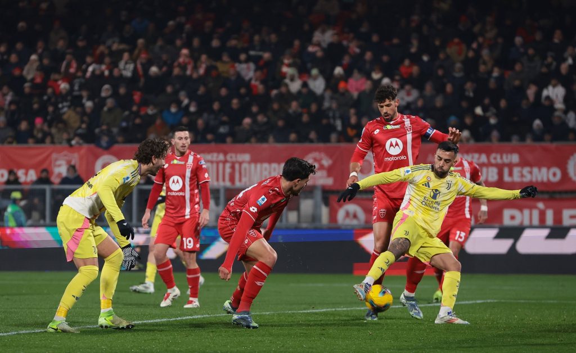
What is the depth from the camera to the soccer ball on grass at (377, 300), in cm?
1720.3
